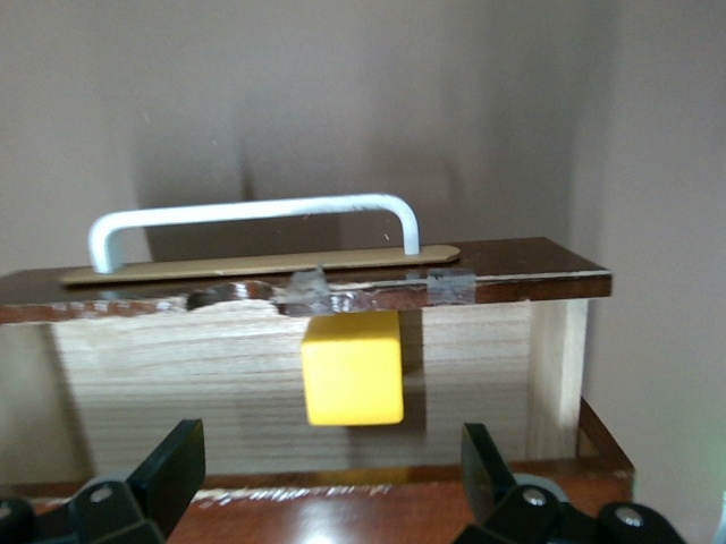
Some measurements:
If you reflected this image in a mirror held along its bottom edge, would the reflection show the white handle to the left or right of the yellow block at (352, 350)? left
Should a stitched panorama frame go on the left or right edge to reveal more space on the white handle's side of the gripper? left
If fog creeps into the image from the bottom edge, which of the yellow block at (352, 350) or the white handle is swallowed first? the yellow block
If the robot must leave behind whichever item appears nearer the bottom of the photo, which of the white handle or the yellow block at (352, 350) does it take? the white handle
